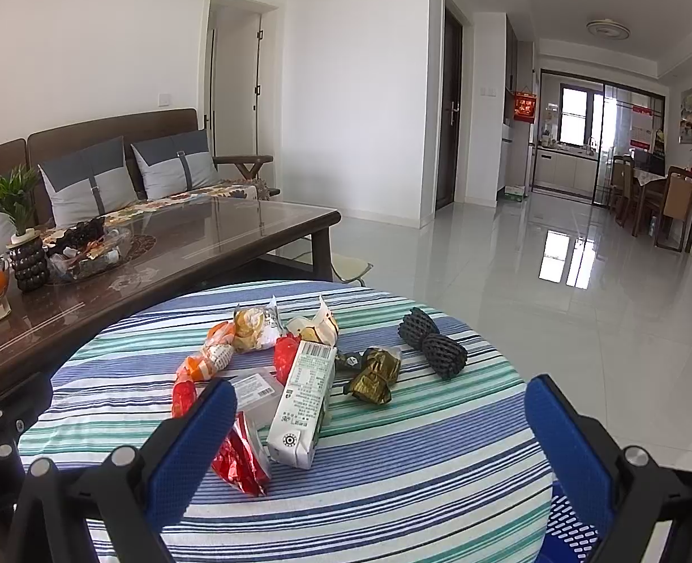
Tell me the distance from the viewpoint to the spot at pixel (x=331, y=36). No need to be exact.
~97 in

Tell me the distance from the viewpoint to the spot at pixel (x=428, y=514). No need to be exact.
~9 in

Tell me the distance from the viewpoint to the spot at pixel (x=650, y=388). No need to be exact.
~36 in

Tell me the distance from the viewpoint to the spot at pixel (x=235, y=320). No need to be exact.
~19 in

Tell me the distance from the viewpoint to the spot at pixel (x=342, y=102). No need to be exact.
~104 in

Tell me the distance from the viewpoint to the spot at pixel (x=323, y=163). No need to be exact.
~116 in

